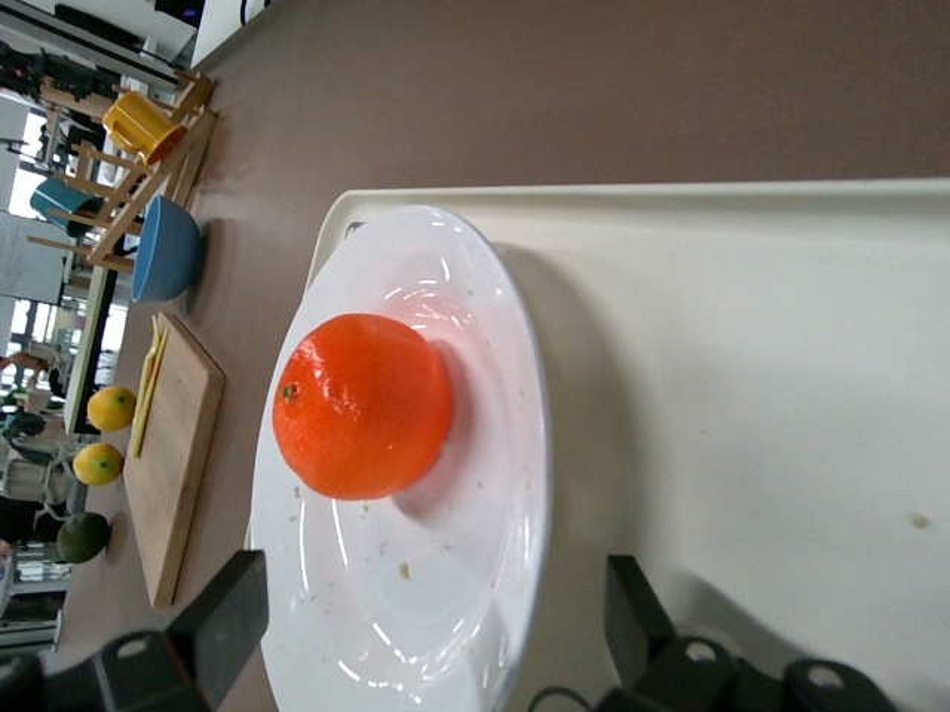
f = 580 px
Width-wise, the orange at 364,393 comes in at 0.055 m.
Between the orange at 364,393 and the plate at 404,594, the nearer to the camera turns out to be the orange.
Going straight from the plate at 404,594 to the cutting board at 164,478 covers 0.461 m.
